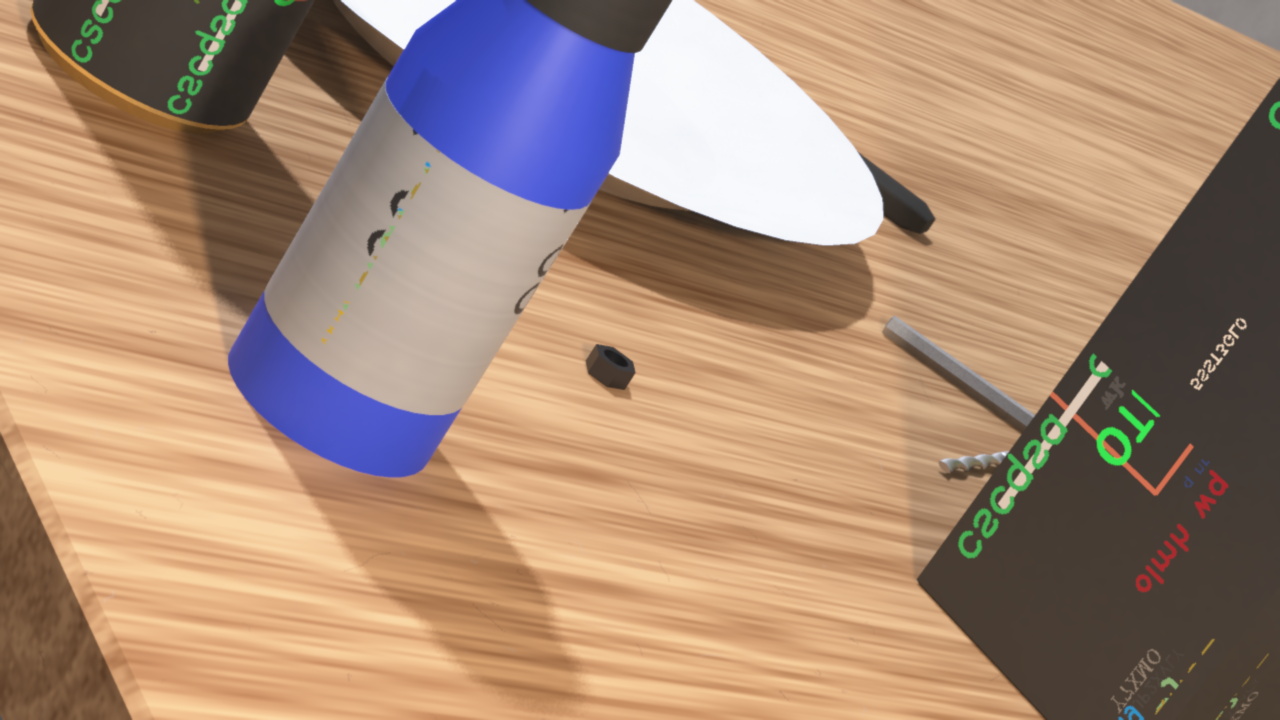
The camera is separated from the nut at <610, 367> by 22.6 inches.
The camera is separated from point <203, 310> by 19.7 inches.
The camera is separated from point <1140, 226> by 39.3 inches.
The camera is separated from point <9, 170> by 19.9 inches.
